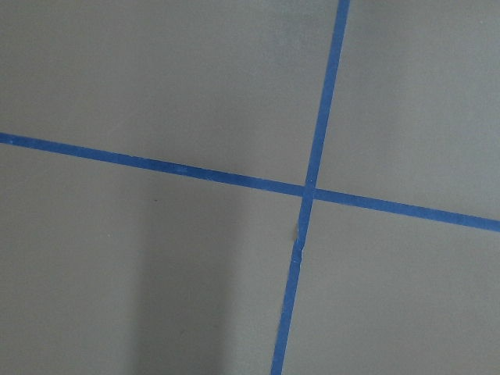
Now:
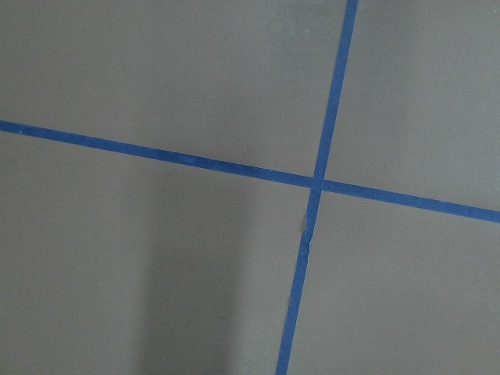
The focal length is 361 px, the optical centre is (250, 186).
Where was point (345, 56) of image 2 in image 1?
[335, 66]
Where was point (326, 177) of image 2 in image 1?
[317, 186]
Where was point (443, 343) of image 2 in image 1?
[433, 348]
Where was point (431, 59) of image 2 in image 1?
[419, 69]
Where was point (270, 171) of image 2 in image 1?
[262, 180]
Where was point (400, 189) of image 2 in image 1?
[390, 197]
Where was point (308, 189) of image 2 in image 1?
[300, 198]
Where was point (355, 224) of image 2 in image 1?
[347, 232]
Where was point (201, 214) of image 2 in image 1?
[194, 223]
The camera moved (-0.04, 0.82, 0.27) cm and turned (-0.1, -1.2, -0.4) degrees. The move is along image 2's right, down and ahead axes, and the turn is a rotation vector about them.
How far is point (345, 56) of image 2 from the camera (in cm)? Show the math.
Same point in image 1: (335, 66)
Lens distortion: small
Without the rotation = (335, 66) rotated by (0.1, 1.2, 0.4) degrees = (344, 65)
Parallax in y = 65 - 56 = 9 px, too small to triangulate
Estimated depth: about 33.8 cm
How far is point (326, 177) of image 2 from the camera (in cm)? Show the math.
Same point in image 1: (317, 186)
Lens distortion: small
Without the rotation = (317, 186) rotated by (0.1, 1.2, 0.4) degrees = (325, 186)
Parallax in y = 186 - 177 = 9 px, too small to triangulate
Estimated depth: about 34.0 cm
